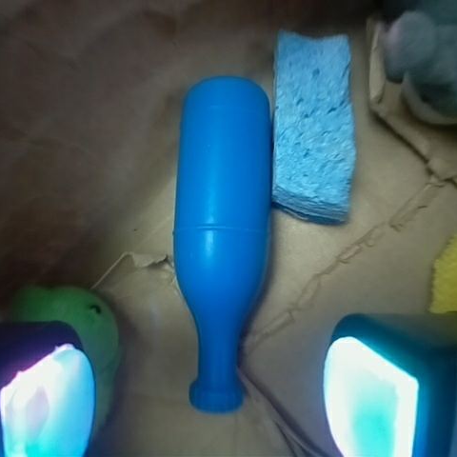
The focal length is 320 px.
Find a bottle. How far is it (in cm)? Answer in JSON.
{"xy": [220, 238], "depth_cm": 10.0}
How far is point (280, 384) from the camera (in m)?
0.112
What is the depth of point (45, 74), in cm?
8.7
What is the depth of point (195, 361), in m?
0.119
